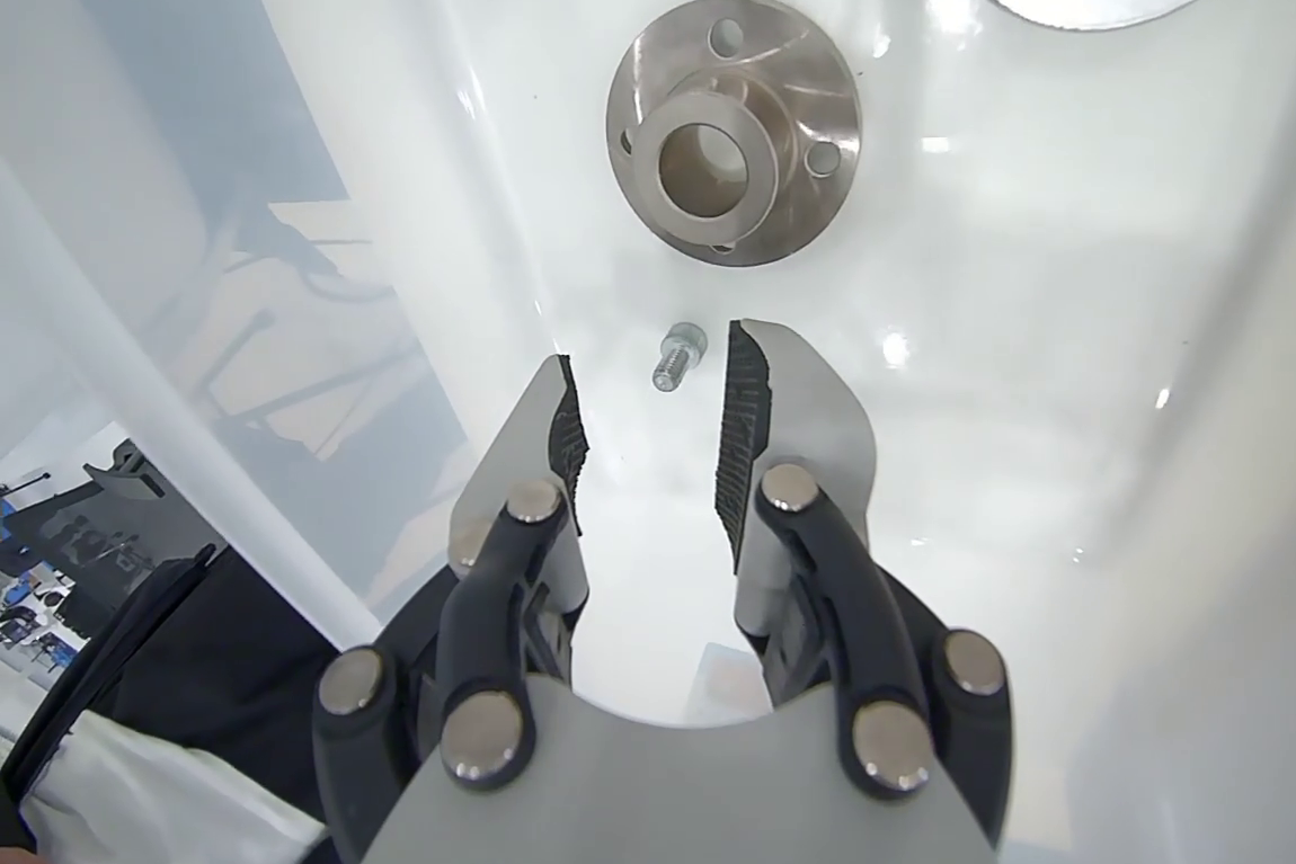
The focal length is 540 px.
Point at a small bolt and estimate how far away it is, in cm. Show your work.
Pixel: (676, 356)
Endpoints: (655, 386), (698, 326)
Apparent span = √((698 - 655)² + (386 - 326)²) = 74 px
Actual span ≈ 2.2 cm
Depth = focal length · actual span / apparent span = 540 · 2.2 / 74 = 16.1 cm
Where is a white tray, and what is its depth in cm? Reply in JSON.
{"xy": [1242, 381], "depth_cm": 11.6}
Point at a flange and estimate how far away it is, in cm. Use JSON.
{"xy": [729, 131], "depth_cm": 9.7}
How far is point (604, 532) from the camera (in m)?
0.246
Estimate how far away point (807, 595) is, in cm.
7.4
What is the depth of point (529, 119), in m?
0.134
